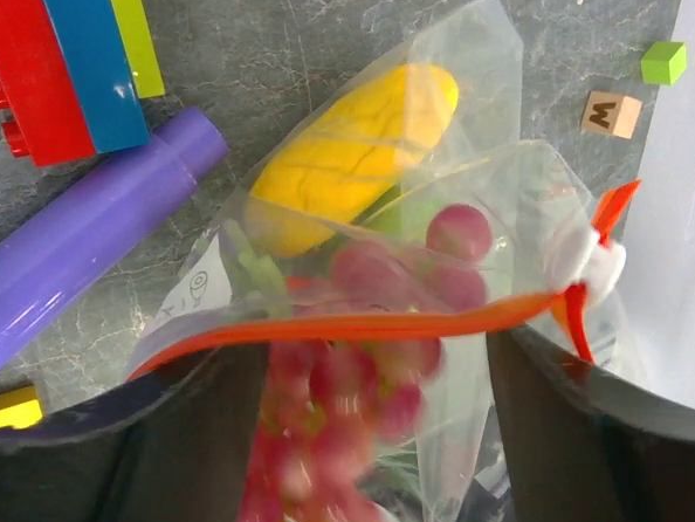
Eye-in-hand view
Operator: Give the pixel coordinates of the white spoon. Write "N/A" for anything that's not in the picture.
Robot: N/A
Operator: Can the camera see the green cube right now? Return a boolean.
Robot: True
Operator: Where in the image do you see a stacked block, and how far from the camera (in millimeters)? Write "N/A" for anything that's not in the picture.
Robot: (55, 57), 161 mm
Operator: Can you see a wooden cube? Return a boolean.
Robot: True
